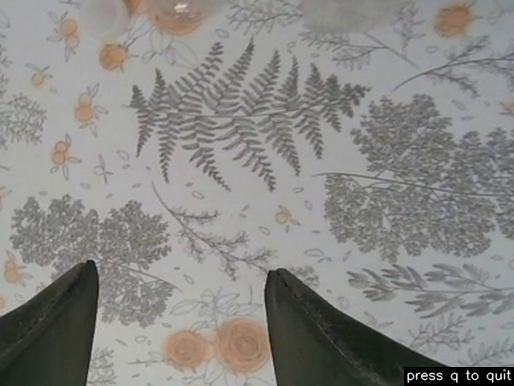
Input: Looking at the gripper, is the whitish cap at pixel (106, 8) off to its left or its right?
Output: My answer: left.
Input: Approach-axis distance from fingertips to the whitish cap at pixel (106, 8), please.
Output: Roughly 0.255 meters ahead of the tips.
